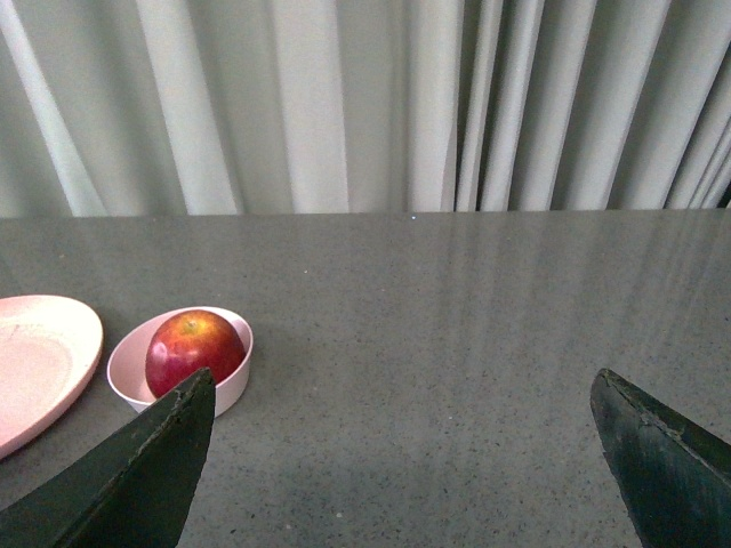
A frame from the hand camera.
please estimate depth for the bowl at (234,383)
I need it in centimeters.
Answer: 37.7
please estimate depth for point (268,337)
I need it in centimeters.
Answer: 47.3
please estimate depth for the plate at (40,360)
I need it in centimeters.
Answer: 43.8
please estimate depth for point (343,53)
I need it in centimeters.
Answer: 58.5
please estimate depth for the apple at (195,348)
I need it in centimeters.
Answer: 35.8
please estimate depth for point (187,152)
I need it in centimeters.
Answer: 66.7
